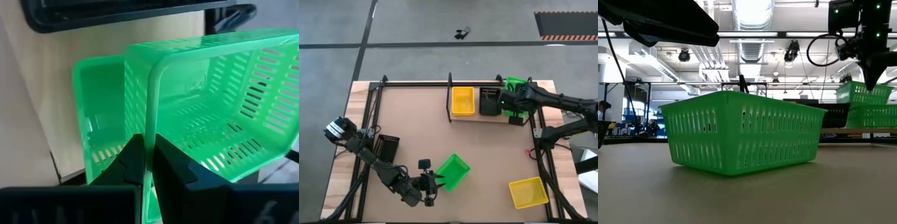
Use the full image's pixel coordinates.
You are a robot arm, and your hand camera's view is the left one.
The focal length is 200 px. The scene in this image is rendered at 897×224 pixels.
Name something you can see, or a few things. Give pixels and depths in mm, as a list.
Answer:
- green basket [98, 124]: 200 mm

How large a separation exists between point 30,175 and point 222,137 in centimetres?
22.5

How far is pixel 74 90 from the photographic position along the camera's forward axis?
17.8 centimetres

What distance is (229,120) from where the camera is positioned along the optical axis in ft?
0.74

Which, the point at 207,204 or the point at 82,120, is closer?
the point at 207,204

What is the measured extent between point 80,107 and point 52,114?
0.03 metres

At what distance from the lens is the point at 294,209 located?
3.9 cm

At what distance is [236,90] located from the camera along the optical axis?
0.22m

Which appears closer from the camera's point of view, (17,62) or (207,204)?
(207,204)

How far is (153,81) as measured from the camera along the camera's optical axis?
0.08 m

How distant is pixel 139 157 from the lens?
0.251 ft

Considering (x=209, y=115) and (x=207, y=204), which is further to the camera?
(x=209, y=115)

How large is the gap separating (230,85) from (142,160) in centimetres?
17.3

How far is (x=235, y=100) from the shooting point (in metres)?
0.22

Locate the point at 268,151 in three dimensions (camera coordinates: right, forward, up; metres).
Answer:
(0.109, 0.193, -0.037)

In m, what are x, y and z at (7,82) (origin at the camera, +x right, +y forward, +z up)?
(-0.142, 0.190, 0.029)

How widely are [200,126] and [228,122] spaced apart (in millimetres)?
33

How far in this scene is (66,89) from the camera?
18.5 centimetres
